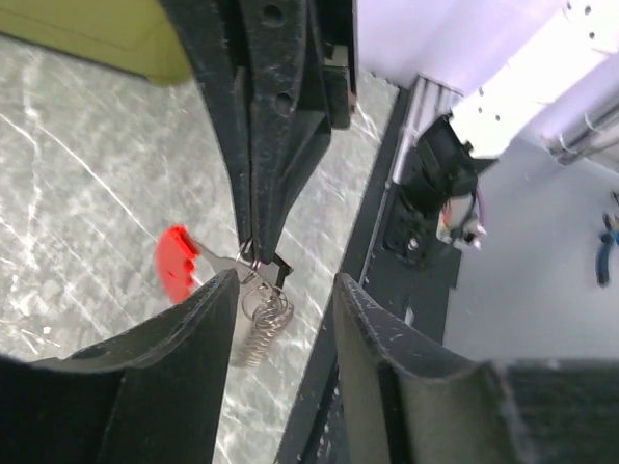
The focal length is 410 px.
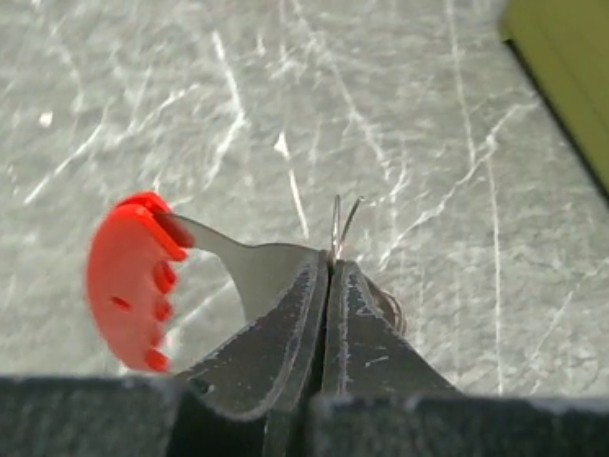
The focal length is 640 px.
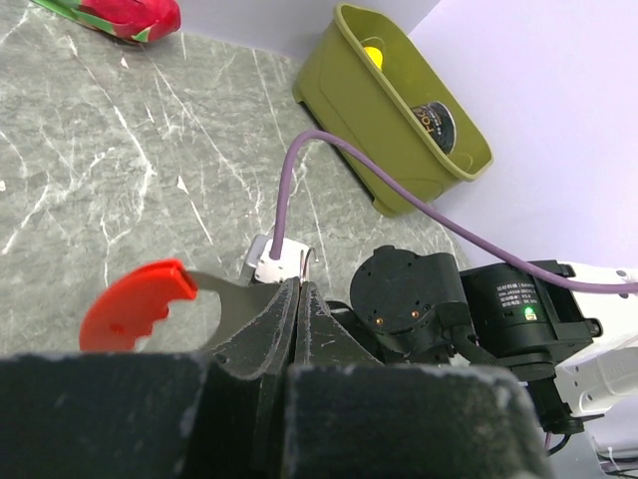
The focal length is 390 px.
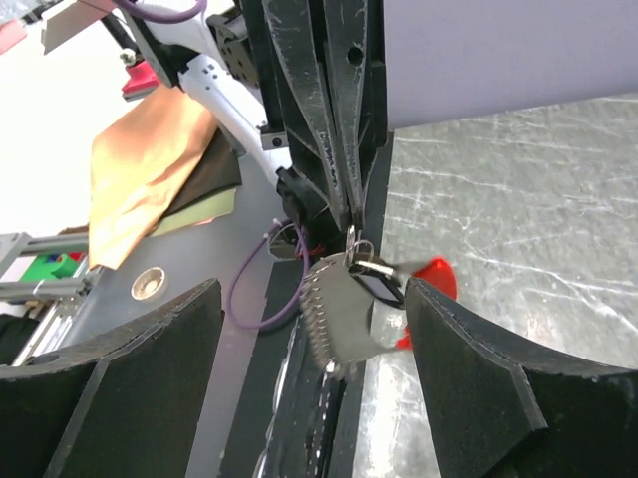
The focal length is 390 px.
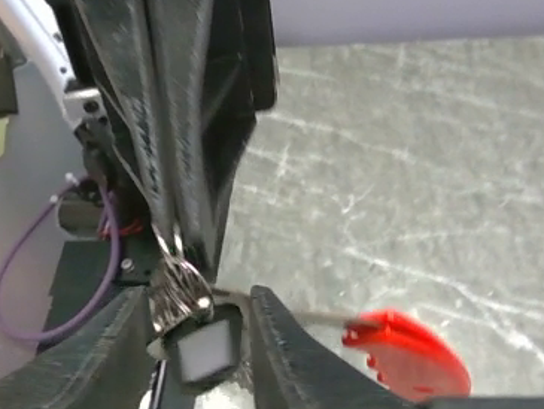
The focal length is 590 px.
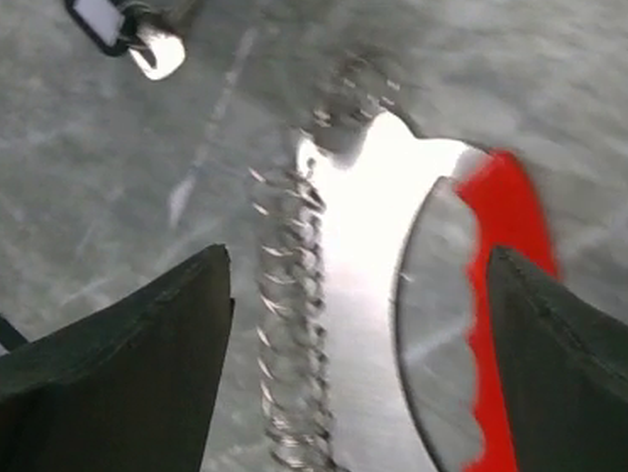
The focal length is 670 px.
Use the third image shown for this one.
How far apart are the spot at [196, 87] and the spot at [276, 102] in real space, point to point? I'd say 158 mm.
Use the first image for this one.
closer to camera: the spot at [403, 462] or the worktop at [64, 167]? The closer one is the spot at [403, 462].
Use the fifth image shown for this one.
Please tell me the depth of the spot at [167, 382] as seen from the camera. Close to 499 mm.
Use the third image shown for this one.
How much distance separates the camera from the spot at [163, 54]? I'd estimate 573 mm.
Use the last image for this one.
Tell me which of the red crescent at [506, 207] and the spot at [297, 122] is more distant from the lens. The spot at [297, 122] lies farther out.
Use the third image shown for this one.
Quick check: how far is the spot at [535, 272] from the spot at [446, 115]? Close to 459 mm.
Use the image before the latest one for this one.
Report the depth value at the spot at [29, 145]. Approximately 692 mm.
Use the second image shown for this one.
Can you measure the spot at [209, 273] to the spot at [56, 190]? ~116 mm
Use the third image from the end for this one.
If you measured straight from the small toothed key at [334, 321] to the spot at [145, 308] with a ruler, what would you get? About 538 mm.
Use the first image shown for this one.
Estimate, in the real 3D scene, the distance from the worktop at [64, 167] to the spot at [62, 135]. Close to 50 mm.
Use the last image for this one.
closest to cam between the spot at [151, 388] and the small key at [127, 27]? The spot at [151, 388] sits closer.
